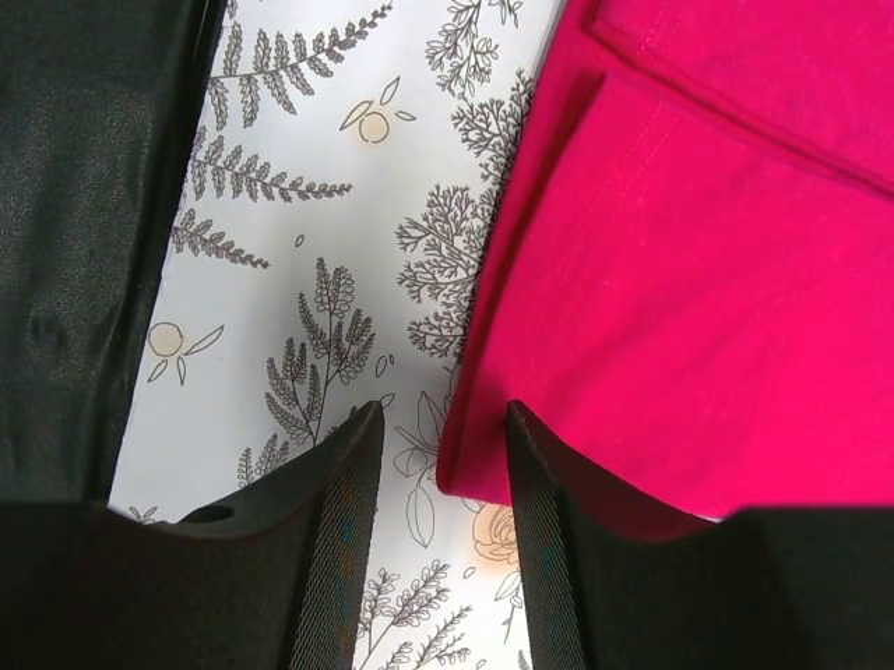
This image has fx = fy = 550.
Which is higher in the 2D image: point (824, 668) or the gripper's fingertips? the gripper's fingertips
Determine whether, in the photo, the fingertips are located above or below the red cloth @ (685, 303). below
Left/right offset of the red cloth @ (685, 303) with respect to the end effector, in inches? right 2.9 inches
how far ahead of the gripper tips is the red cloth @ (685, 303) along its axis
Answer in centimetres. 3.5 centimetres
